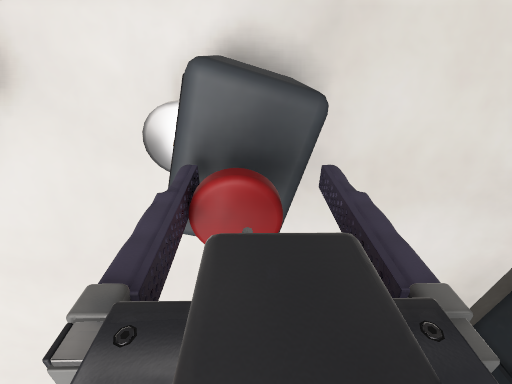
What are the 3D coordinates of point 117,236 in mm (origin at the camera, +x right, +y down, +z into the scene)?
(-203, 65, 367)

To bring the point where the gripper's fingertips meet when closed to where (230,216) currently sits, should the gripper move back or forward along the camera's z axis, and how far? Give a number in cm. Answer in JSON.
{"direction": "back", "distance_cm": 3.5}

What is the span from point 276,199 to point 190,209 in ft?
0.149

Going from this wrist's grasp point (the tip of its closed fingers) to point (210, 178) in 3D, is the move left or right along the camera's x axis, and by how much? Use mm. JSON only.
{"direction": "left", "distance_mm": 26}

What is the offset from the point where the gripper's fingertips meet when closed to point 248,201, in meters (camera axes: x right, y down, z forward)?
(-0.006, 0.016, -0.039)

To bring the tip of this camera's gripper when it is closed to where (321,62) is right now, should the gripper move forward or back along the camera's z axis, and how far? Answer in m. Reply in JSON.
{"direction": "forward", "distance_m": 0.099}

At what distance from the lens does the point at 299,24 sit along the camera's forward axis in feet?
0.819

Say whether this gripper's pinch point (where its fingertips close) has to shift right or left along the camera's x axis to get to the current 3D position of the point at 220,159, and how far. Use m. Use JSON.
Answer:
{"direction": "left", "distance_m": 0.028}

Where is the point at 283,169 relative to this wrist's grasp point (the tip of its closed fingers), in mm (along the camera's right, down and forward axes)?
(18, -6, 15)

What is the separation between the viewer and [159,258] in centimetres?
9.4

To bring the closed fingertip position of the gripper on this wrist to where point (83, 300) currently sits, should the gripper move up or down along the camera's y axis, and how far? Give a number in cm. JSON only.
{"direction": "down", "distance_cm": 4.1}

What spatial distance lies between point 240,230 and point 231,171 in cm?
3.3

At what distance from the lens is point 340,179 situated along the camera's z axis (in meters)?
0.145

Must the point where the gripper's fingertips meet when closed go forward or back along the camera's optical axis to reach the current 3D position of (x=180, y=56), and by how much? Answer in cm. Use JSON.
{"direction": "forward", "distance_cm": 9.1}

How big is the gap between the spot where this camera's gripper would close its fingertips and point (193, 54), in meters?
0.173

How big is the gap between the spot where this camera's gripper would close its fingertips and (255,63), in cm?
15.8

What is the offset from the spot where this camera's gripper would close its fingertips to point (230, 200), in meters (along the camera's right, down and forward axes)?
(-0.016, 0.015, -0.040)

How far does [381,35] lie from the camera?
25.7 cm

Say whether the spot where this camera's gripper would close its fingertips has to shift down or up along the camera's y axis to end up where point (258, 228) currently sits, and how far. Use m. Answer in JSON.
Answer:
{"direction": "down", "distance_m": 0.031}

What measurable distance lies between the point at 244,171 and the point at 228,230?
0.034 metres
